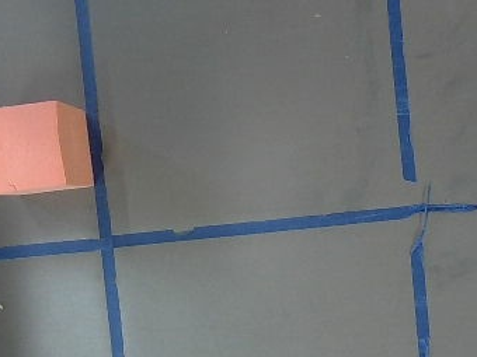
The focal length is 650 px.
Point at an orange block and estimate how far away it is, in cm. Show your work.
Location: (34, 143)
Opposite edges: (28, 103), (39, 192)
Size in the image = sqrt((39 - 28)^2 + (192 - 103)^2) = 90 px
Physical size: about 6.2 cm
Distance from the camera = focal length * physical size / size in the image = 650 * 6.2 / 90 = 44.8 cm
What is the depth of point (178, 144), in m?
0.510
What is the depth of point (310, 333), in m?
0.514
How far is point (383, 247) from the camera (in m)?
0.509
